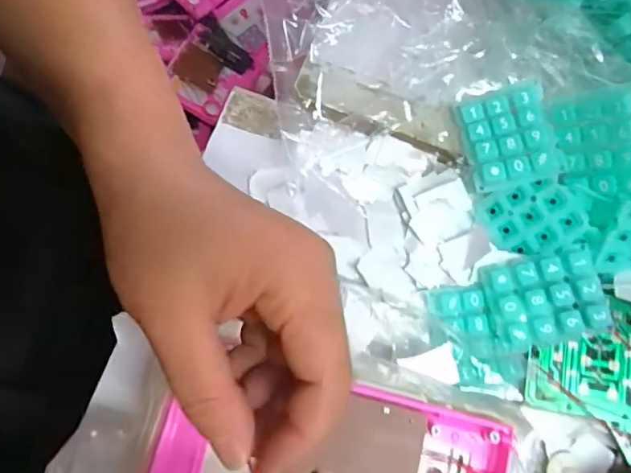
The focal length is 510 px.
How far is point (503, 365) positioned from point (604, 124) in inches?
5.49

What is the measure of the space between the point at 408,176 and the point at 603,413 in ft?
0.55

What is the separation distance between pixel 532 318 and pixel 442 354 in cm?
5.7

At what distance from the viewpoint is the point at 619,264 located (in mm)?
289

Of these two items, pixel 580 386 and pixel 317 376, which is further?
pixel 580 386

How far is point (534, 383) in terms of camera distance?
11.03 inches

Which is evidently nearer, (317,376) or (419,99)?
(317,376)

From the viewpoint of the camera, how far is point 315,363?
0.558ft

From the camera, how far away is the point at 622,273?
0.29 meters

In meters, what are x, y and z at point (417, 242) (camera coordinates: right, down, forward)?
(0.061, 0.004, 0.306)

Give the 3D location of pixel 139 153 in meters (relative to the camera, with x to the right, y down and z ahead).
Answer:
(-0.066, -0.031, 0.193)

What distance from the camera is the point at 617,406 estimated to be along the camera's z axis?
273 millimetres

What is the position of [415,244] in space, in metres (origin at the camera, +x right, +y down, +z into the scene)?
(0.060, 0.005, 0.306)

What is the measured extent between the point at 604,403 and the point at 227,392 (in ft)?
0.70

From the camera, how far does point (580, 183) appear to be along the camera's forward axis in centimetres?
28.7

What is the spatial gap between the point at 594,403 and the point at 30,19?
344 millimetres

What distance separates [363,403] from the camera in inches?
9.83

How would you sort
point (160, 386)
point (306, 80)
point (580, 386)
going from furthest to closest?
1. point (306, 80)
2. point (580, 386)
3. point (160, 386)

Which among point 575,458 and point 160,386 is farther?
point 575,458

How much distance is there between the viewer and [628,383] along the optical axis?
0.901ft

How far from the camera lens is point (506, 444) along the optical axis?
25.0cm

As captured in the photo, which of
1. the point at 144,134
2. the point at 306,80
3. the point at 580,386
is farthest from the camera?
the point at 306,80

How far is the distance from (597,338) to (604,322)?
13 mm
